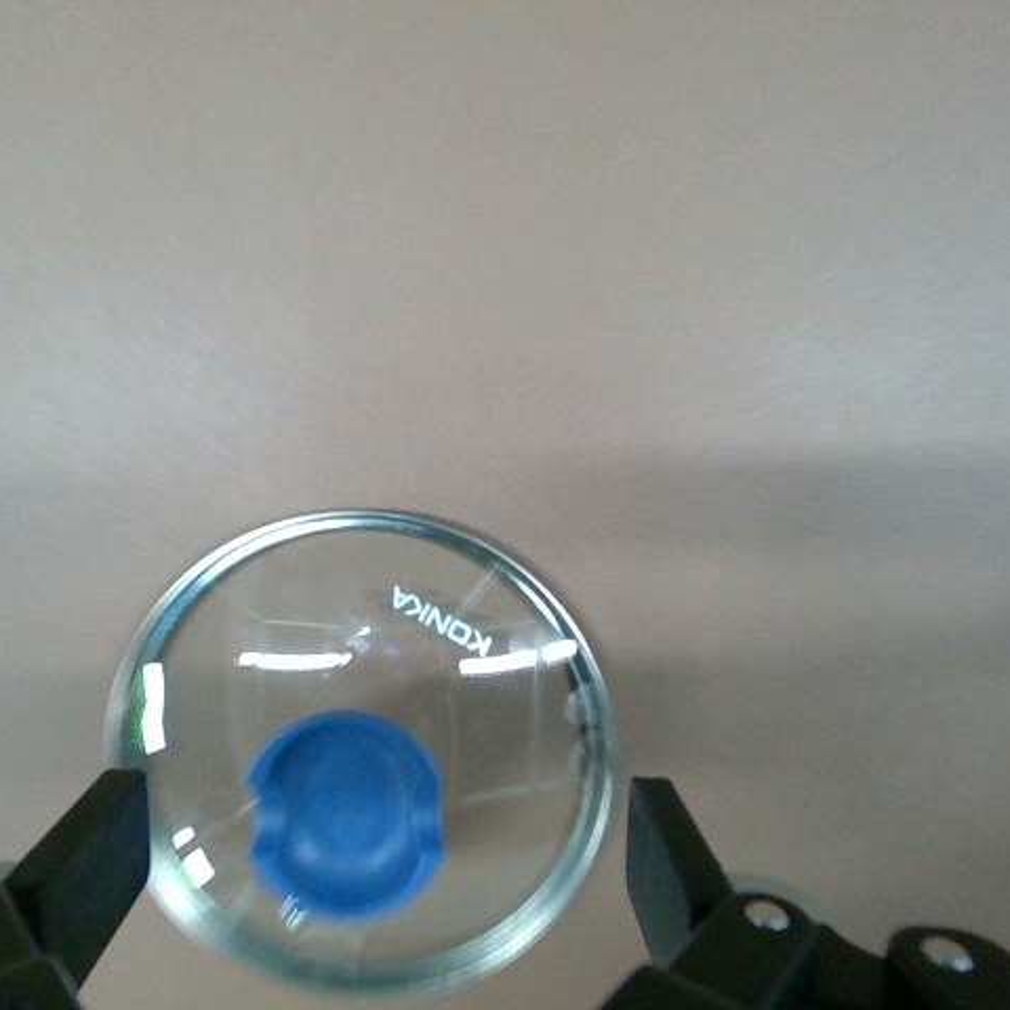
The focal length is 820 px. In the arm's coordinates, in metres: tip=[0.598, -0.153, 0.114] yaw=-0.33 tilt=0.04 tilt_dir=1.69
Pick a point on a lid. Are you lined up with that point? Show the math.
Lid: pixel (352, 798)
Going straight down, the gripper lands at: (417, 677)
Gap right in the picture ≈ -0.017 m
Gap up in the picture ≈ -0.024 m
Picture right, in the arm's axes = (cos(yaw), sin(yaw)) = (cos(-0.33), sin(-0.33)) = (0.946, -0.324)
Picture up, in the arm's axes = (-sin(yaw), cos(yaw)) = (0.324, 0.946)
Move = gap right * picture right + gap up * picture up = -0.017 * (0.946, -0.324) + (-0.024) * (0.324, 0.946) = (-0.024, -0.017) m
Goal = tip + move = (0.598, -0.153) + (-0.024, -0.017) = (0.574, -0.170) m
Length of the move = sqrt((-0.024)^2 + (-0.017)^2) = 0.029 m
Lined up (within 0.02 m)? 0.029 >= 0.02, so no
